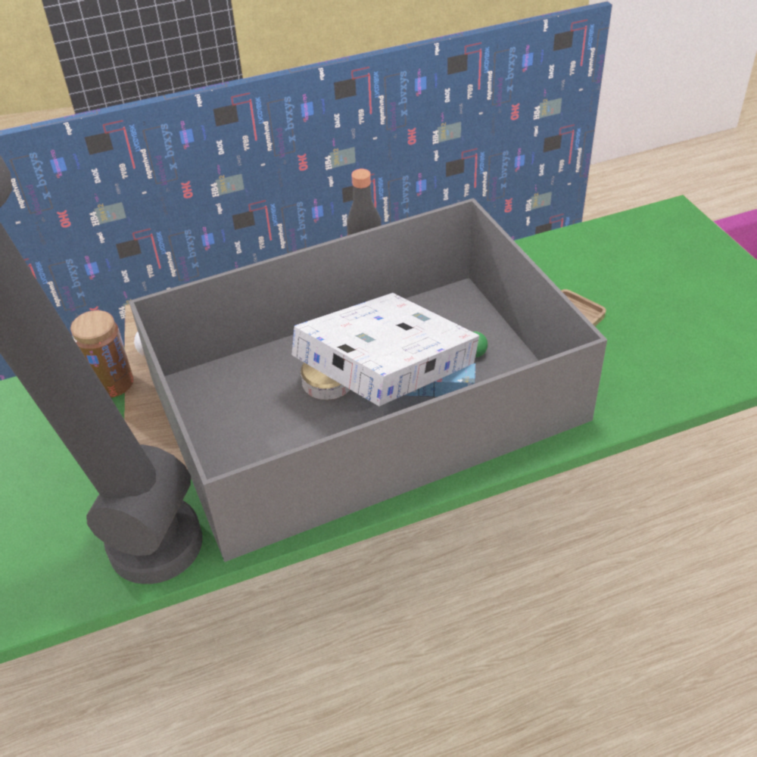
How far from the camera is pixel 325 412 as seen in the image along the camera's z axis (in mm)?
1485

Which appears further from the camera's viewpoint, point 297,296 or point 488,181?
point 488,181

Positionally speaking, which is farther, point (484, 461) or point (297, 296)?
point (297, 296)

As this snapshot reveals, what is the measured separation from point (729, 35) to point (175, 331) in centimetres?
277.7

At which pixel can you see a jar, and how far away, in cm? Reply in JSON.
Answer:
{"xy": [104, 350], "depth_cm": 145.5}

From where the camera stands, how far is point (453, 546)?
7.821 ft

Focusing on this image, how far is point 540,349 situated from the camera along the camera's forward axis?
1529 mm

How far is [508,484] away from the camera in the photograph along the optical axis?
1387mm

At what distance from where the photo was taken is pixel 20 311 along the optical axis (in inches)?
39.52

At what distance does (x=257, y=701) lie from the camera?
2108mm

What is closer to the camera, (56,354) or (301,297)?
(56,354)

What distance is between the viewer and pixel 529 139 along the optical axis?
2.098m

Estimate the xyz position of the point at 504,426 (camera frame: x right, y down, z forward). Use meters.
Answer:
(0.184, 0.070, 1.367)

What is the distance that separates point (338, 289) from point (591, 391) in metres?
0.465

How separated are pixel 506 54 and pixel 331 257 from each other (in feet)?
2.289

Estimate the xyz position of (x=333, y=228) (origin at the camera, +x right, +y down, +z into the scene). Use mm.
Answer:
(-99, -330, 2062)

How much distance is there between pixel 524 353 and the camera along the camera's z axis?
61.51 inches

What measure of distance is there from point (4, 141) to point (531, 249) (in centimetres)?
97.7
